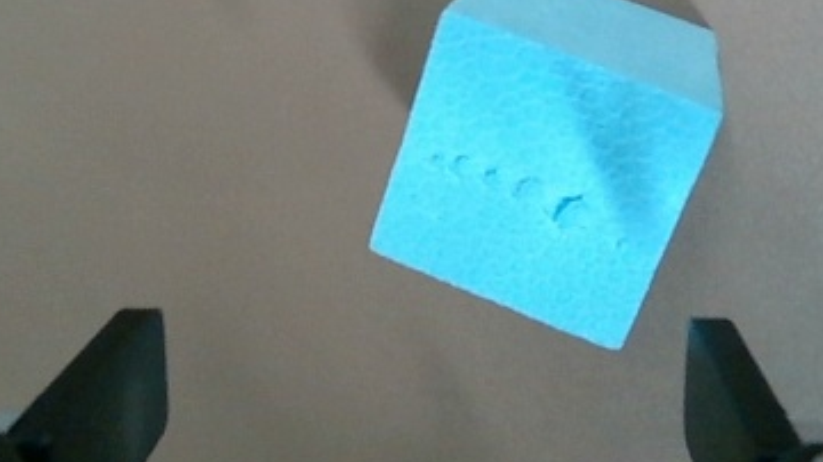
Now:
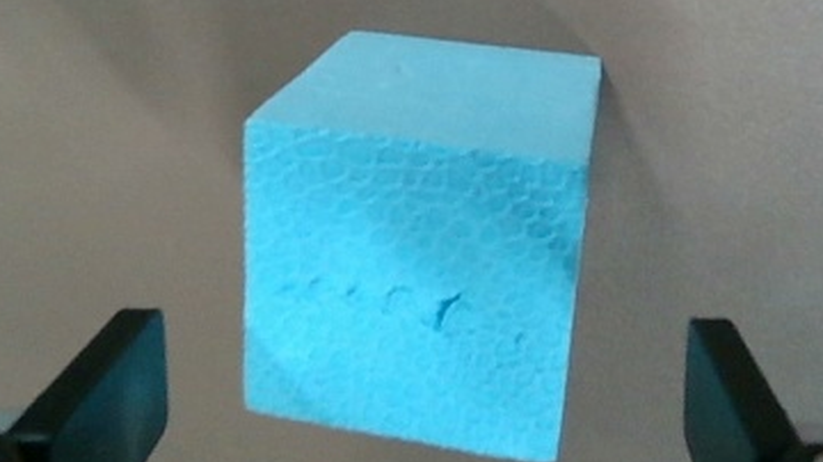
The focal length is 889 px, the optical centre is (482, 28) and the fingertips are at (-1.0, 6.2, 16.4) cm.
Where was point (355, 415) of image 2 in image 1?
[463, 274]
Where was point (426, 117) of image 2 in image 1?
[587, 44]
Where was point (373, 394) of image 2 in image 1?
[484, 260]
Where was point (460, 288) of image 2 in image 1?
[584, 190]
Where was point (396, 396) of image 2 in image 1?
[503, 267]
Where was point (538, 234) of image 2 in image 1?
[664, 161]
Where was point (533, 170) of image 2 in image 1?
[676, 108]
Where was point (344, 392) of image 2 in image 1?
[459, 253]
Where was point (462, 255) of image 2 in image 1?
[595, 163]
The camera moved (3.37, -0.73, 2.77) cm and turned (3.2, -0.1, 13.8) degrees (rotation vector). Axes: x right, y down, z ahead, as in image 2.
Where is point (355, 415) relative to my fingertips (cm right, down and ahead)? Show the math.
In image 1: (463, 274)
Lens distortion: small
With the camera's turn undone = (463, 274) rotated by (-3.2, 0.1, -13.8) degrees = (530, 325)
Disparity in x = 530 − 355 = 175 px
Pixels from centre = 530 − 482 = 48 px
Depth = (focal length × move right − pixels from centre × move ahead) / disparity = (889 × 3.37 − 48 × 2.77) / 175 = (2995.93 − 132.96) / 175 = 2862.97 / 175 = 16.4 cm
Right of the camera = (x − centre x) × depth / focal length = (355 − 482) × 16.4 / 889 = -2.3 cm
Down from the camera = (y − centre y) × depth / focal length = (415 − 28) × 16.4 / 889 = 7.1 cm
Offset = (right, down, depth) − fingertips = (-2.3, 7.1, 16.4) − (-1.0, 6.2, 16.4) = (-1.3, 0.9, 0.0) cm
Between the fingers? yes
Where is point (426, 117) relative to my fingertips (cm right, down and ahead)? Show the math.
In image 1: (587, 44)
Lens distortion: small
With the camera's turn undone = (587, 44) rotated by (-3.2, 0.1, -13.8) degrees = (595, 68)
Disparity in x = 595 − 426 = 169 px
Pixels from centre = 595 − 482 = 113 px
Depth = (focal length × move right − pixels from centre × move ahead) / disparity = (889 × 3.37 − 113 × 2.77) / 169 = (2995.93 − 313.01) / 169 = 2682.92 / 169 = 15.9 cm
Right of the camera = (x − centre x) × depth / focal length = (426 − 482) × 15.9 / 889 = -1.0 cm
Down from the camera = (y − centre y) × depth / focal length = (117 − 28) × 15.9 / 889 = 1.6 cm
Offset = (right, down, depth) − fingertips = (-1.0, 1.6, 15.9) − (-1.0, 6.2, 16.4) = (0.0, -4.6, -0.5) cm
Between the fingers? no
